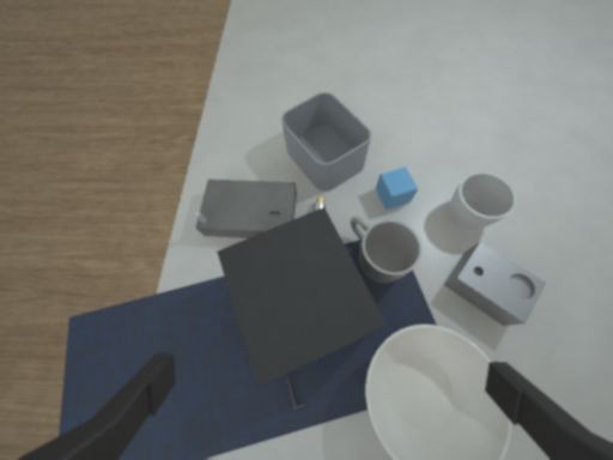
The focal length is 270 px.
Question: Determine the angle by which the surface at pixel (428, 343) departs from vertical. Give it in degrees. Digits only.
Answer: 39

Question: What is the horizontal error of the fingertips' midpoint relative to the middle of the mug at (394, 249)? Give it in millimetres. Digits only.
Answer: 153

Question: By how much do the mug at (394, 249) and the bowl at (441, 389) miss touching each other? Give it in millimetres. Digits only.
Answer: 59

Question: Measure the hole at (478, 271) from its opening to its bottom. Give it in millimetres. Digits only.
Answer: 9

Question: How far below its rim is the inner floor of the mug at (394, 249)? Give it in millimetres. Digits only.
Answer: 60

